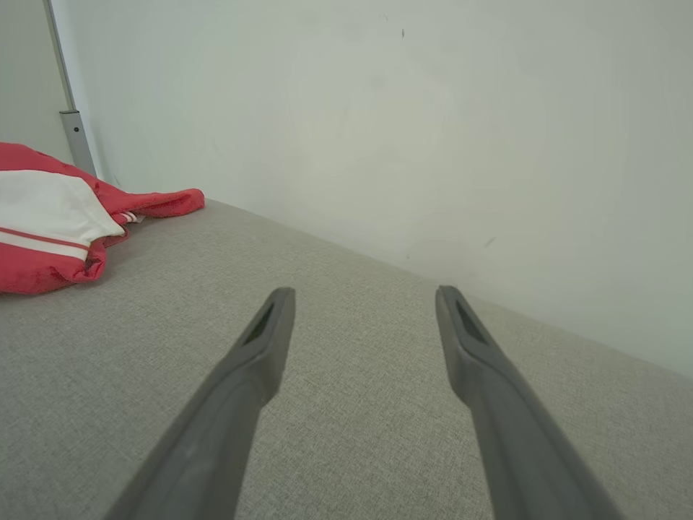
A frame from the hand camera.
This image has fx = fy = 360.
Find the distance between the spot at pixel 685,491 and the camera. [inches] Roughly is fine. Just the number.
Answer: 7
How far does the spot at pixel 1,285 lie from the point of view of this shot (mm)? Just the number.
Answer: 280
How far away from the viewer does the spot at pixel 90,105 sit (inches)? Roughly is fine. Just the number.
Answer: 36
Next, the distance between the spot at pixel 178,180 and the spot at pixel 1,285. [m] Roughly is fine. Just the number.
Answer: 0.61
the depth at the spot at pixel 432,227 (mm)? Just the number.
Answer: 527
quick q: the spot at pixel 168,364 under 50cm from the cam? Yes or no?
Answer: yes
